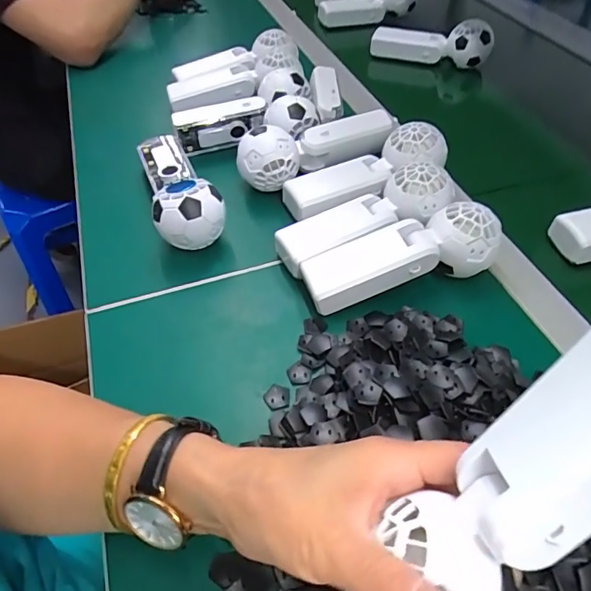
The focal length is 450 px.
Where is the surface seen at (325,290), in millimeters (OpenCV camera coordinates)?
(23, -4, 355)

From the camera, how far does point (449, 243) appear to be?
370 mm

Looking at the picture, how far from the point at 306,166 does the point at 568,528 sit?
401 mm

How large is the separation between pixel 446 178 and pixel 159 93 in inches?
20.90

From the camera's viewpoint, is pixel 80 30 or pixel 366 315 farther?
pixel 80 30

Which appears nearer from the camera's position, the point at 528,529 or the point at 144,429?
the point at 528,529

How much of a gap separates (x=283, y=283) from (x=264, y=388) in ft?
0.36

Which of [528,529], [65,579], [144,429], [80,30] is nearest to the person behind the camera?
[528,529]

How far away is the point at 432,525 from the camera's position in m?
0.18

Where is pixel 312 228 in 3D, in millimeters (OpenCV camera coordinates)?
(15, -59, 401)

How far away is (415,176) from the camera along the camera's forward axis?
0.41 meters

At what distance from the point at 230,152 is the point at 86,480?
0.40 m

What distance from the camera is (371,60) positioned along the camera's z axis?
0.72 meters

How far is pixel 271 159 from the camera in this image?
440 millimetres

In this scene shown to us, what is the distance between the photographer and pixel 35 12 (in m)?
0.62

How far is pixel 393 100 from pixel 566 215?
1.396 ft

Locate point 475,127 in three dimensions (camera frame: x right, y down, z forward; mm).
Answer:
(289, -269, 728)

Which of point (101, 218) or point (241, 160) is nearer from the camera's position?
point (241, 160)

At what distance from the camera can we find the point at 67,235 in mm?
1339

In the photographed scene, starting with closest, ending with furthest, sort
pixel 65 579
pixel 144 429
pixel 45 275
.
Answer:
1. pixel 144 429
2. pixel 65 579
3. pixel 45 275

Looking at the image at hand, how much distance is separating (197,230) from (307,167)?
158mm

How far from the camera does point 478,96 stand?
0.70 m

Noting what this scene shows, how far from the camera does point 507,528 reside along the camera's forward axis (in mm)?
161
